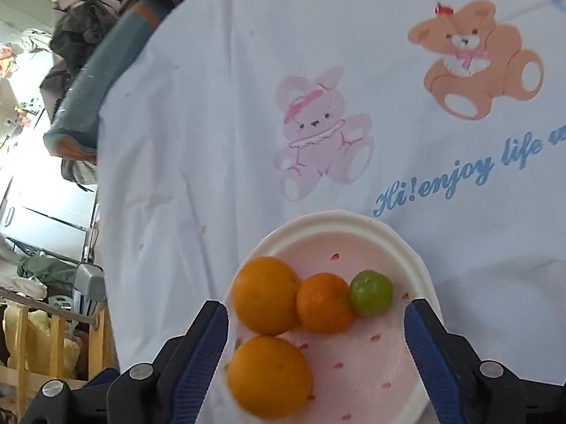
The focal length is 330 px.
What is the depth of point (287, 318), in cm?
23.3
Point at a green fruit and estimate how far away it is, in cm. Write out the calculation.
Location: (371, 289)
Edge pixels: (349, 293), (393, 293)
Span in the image = 393 - 349 = 44 px
Physical span ≈ 3.0 cm
Depth = focal length · physical span / span in the image = 330 · 3.0 / 44 = 22.5 cm
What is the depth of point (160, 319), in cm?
33.5
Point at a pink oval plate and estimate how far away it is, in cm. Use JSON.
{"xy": [369, 400], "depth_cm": 20.6}
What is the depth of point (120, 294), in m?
0.408
